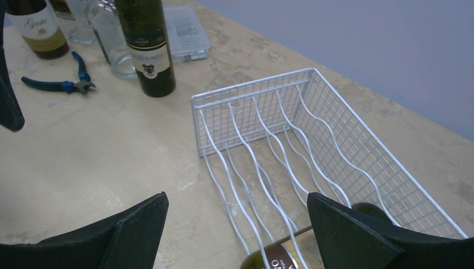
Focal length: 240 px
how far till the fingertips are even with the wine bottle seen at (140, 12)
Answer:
13.1 inches in the pointing direction.
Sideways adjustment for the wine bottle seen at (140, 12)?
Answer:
I'd say 6.0 inches to the left.
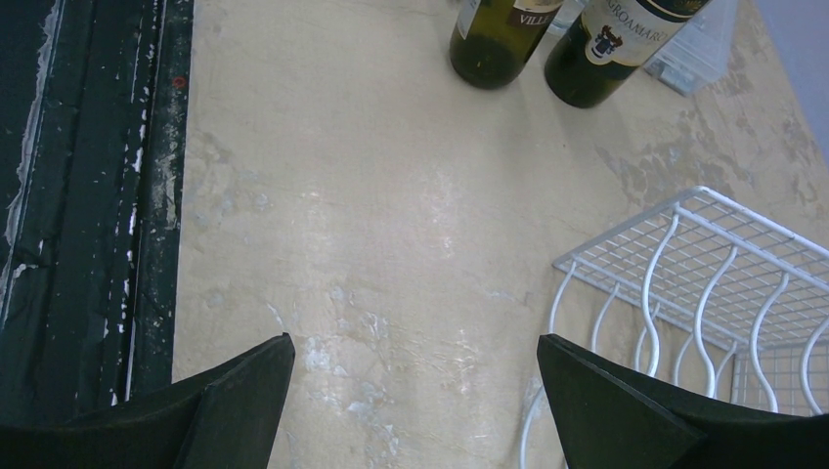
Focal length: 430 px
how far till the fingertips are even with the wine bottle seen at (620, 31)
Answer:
11.1 inches in the pointing direction.
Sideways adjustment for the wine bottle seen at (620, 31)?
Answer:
I'd say 6.6 inches to the right.
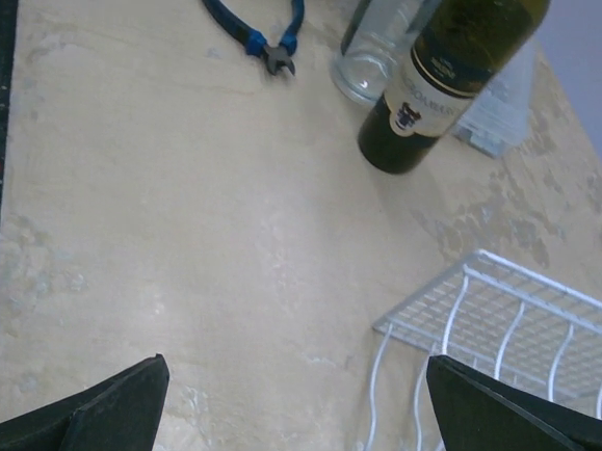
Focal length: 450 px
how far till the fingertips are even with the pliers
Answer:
16.1 inches in the pointing direction.
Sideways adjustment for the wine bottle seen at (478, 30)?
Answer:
I'd say 5.3 inches to the right.
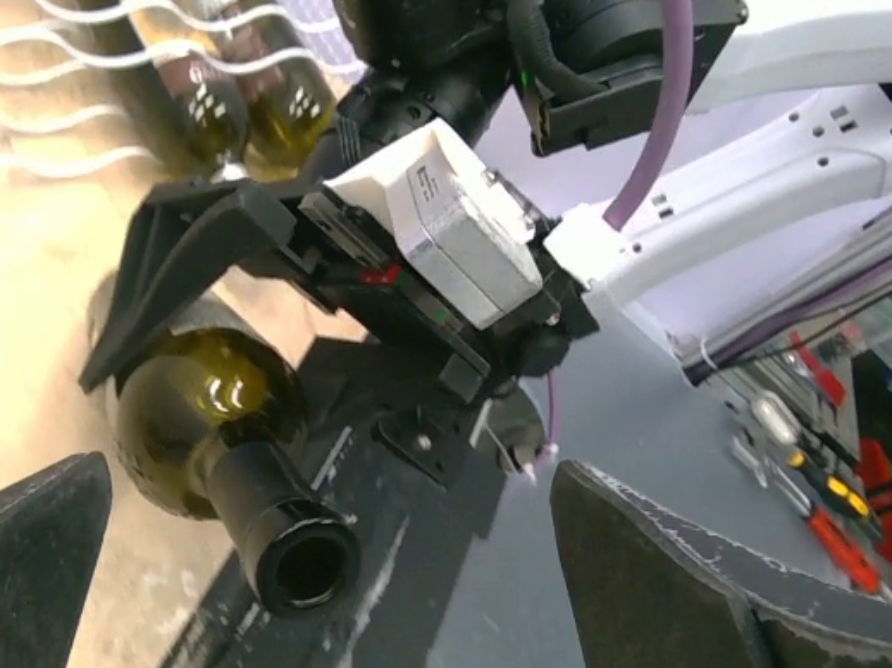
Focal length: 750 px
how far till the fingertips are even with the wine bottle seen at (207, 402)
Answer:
3.0 inches in the pointing direction.
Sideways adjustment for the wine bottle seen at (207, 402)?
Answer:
I'd say 1.9 inches to the left.
